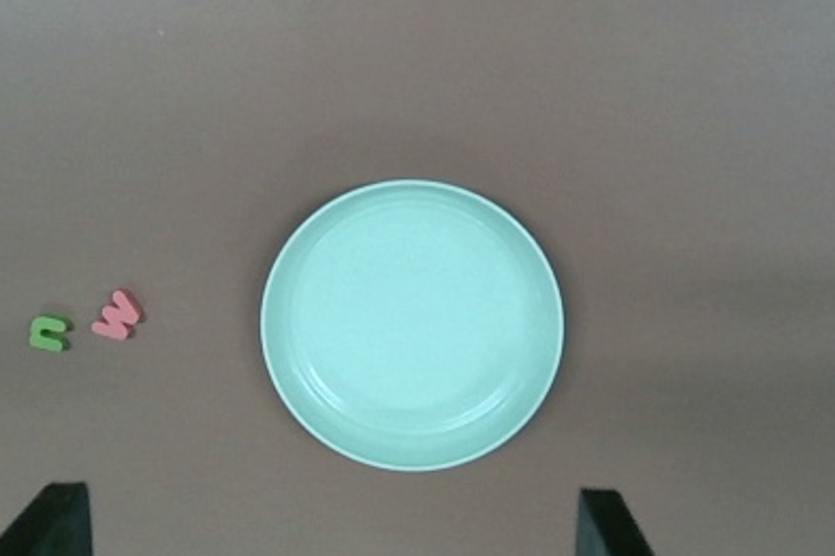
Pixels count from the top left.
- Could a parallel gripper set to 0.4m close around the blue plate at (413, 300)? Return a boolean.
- True
